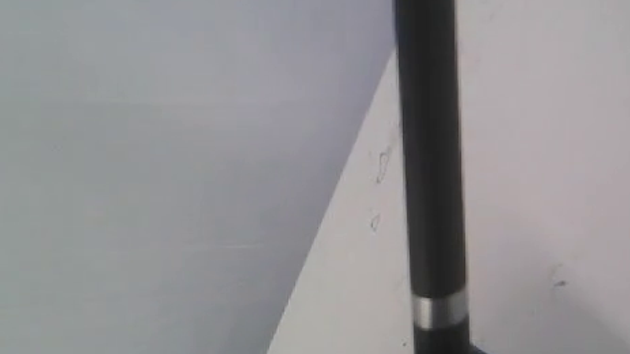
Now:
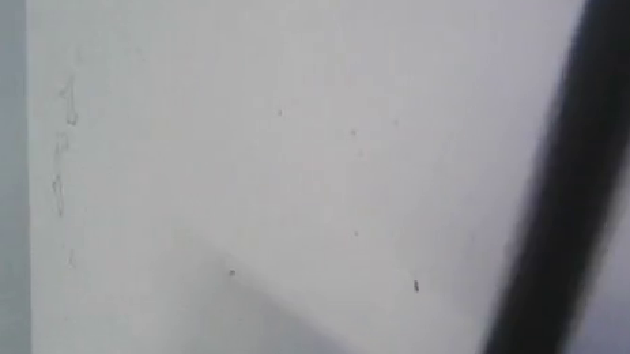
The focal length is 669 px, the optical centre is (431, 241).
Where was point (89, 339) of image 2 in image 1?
[375, 296]
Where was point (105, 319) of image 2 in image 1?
[402, 284]
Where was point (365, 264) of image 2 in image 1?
out of view
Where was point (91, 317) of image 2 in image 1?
[386, 278]
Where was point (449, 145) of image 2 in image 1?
out of view
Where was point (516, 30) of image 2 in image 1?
out of view
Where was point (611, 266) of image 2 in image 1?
out of view
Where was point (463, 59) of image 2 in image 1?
out of view
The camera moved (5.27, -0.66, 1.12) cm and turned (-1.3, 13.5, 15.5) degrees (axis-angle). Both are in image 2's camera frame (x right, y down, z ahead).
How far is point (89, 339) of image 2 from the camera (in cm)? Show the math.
Same point in image 1: (375, 296)
Lens distortion: small
With the camera's turn undone = (375, 296) rotated by (1.3, -13.5, -15.5) degrees = (228, 318)
Parallax in x = 228 - 89 = 139 px
Pixels from centre = 228 - 431 = -203 px
Depth = (focal length · move right - pixels from centre · move ahead) / parallax = (669 · 5.27 - (-203) · 1.12) / 139 = (3525.63 - (-227.36)) / 139 = 3752.99 / 139 = 27.0 cm
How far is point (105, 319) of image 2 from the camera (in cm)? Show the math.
Same point in image 1: (402, 284)
Lens distortion: small
With the camera's turn undone = (402, 284) rotated by (1.3, -13.5, -15.5) degrees = (253, 298)
Parallax in x = 253 - 105 = 148 px
Pixels from centre = 253 - 431 = -178 px
Depth = (focal length · move right - pixels from centre · move ahead) / parallax = (669 · 5.27 - (-178) · 1.12) / 148 = (3525.63 - (-199.36)) / 148 = 3724.99 / 148 = 25.2 cm
